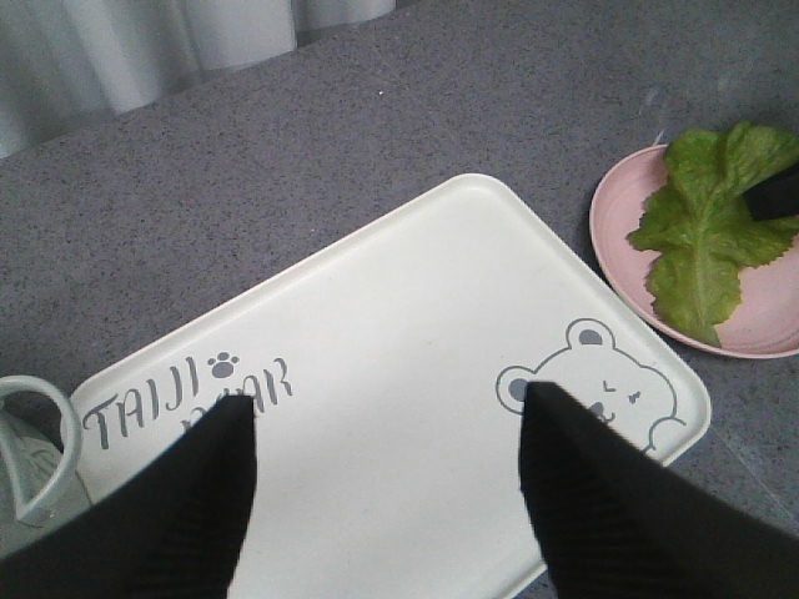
Coming at the lettuce leaf from the side nearest the gripper: is that from the right or left in the image?
left
Is less or more of the lettuce leaf found on the photo's right half than on its left half?
more
